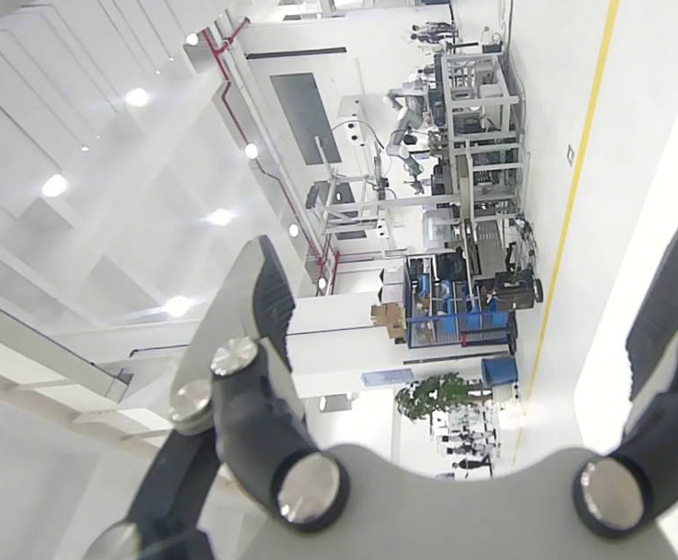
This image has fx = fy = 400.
* **lens-to-pixel x=514, y=188 distance:** 4.3 m
* **camera range to pixel x=196, y=423:** 0.1 m
* **pixel x=31, y=12 distance from viewpoint:** 3.4 m
* **pixel x=461, y=444 z distance from camera:** 6.8 m
